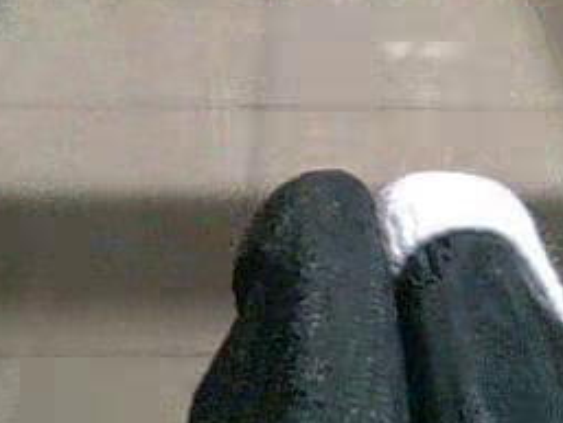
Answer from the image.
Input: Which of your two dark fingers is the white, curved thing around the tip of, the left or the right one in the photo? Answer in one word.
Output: Right
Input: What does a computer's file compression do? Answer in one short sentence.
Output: It encodes a file's data so that it takes up less storage space.
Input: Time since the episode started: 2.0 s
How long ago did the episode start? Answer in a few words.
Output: 2.0 seconds ago
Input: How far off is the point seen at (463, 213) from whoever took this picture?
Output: In camera coordinates, the point seen at (463, 213) has a depth of 8.5 centimetres.
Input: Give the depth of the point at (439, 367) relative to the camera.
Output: The camera depth at the point at (439, 367) is 6.6 centimetres.
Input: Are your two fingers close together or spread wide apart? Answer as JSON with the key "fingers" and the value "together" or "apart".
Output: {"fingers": "together"}
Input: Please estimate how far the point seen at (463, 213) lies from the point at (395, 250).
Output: distance from the point seen at (463, 213) to the point at (395, 250) is roughly 0.9 centimetres
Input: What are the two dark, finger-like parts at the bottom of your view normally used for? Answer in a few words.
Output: Gripping and holding objects
